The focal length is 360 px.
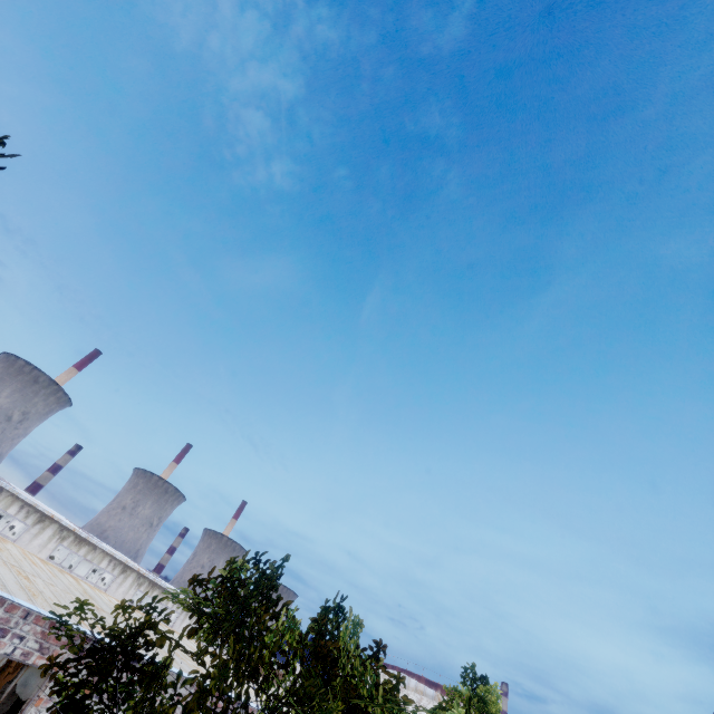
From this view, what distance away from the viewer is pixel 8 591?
7121 millimetres

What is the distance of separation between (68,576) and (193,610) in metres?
9.56

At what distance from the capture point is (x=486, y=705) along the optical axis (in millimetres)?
16984

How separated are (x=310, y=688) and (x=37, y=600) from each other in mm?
6693

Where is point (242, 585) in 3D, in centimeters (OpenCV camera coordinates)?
(-234, 468, 732)

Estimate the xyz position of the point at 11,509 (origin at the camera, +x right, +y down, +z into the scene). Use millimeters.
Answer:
(-22714, 10018, 23484)

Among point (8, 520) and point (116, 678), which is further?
point (8, 520)

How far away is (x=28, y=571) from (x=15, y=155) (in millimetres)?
11626

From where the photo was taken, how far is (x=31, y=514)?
79.8 ft

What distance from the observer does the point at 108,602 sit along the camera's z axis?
1223cm

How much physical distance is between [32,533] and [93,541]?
390cm

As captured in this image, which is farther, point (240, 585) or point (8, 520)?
point (8, 520)

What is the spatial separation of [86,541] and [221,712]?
97.4ft

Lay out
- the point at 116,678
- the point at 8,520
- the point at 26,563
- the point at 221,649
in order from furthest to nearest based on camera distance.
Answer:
the point at 8,520 > the point at 26,563 > the point at 221,649 > the point at 116,678

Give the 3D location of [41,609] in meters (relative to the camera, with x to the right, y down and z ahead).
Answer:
(-6.53, 5.23, 7.39)

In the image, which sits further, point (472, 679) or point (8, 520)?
point (8, 520)

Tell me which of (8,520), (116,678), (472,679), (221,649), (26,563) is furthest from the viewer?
(8,520)

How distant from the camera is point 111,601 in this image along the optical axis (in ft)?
41.5

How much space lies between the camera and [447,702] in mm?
17594

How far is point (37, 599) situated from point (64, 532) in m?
24.1

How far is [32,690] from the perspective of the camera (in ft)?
53.7

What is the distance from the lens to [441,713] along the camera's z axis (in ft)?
15.9

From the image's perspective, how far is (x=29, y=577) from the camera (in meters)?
9.02
